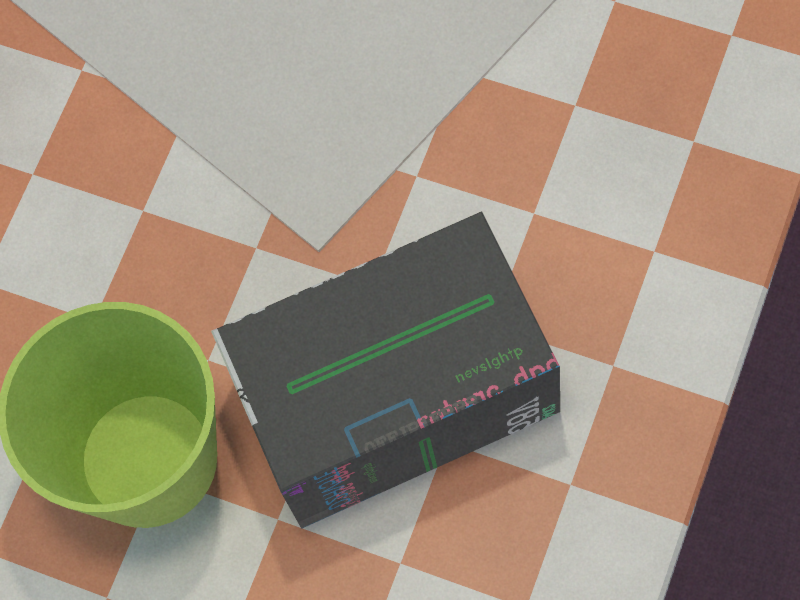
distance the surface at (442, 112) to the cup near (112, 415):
8 inches.
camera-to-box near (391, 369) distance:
30 inches.
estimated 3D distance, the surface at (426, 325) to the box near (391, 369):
1 inch.
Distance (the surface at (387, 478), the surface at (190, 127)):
8 inches.
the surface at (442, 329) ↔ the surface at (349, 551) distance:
4 inches.
